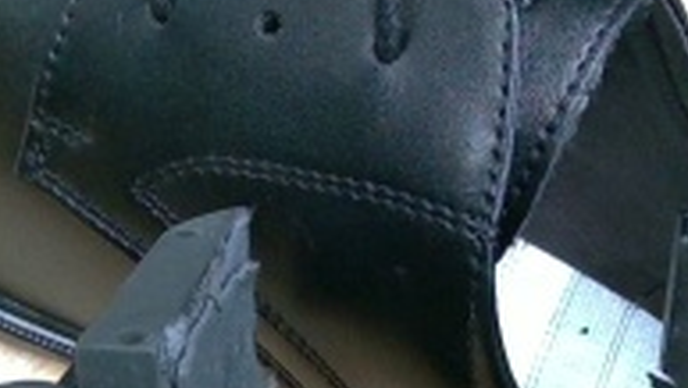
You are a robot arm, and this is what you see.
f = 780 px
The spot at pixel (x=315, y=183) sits 10 cm from the camera.
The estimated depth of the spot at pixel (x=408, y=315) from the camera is 10 cm.
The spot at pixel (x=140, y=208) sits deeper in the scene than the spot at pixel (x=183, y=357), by 4 cm.
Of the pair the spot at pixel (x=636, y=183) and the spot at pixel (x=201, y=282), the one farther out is the spot at pixel (x=636, y=183).
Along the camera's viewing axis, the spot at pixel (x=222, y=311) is 9 cm out.
